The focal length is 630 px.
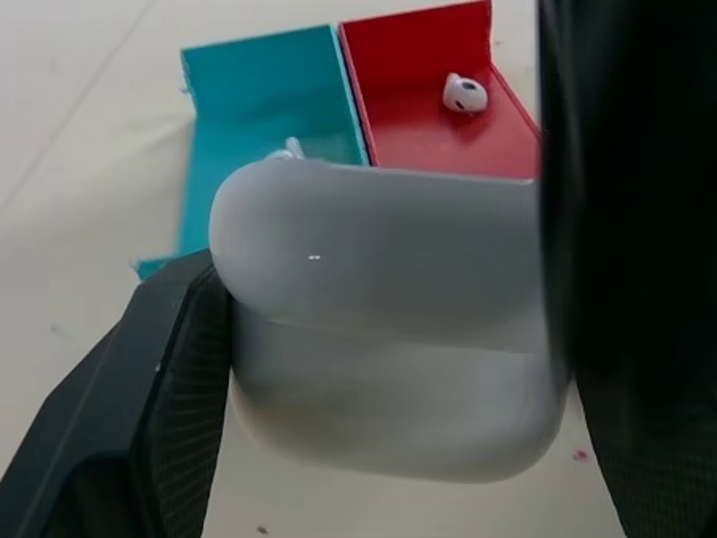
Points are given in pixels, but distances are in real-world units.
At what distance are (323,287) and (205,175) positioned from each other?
0.741 feet

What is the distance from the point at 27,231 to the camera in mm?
291

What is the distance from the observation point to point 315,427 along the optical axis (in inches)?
3.38

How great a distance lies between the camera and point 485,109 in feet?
0.988

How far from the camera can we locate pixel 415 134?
293 mm

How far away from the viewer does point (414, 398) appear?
3.29 inches

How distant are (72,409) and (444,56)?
288mm

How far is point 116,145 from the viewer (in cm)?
33.5

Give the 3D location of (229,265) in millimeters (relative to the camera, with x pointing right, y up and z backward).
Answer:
(-16, 1, -78)

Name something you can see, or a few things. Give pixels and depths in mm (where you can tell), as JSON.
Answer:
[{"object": "teal tray", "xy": [264, 107], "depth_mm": 317}, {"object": "white case", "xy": [387, 320], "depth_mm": 77}, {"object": "red tray", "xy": [404, 58]}]

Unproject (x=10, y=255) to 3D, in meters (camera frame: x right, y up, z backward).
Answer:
(-0.158, 0.006, -0.280)

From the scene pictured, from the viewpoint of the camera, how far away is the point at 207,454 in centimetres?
7.8

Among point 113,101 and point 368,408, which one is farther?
point 113,101

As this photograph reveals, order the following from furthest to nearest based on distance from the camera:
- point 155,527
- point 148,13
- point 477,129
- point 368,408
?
point 148,13
point 477,129
point 368,408
point 155,527

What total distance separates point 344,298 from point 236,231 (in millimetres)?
15

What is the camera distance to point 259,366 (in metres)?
0.087

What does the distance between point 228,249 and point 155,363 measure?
1.7 centimetres

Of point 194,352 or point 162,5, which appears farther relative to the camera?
point 162,5
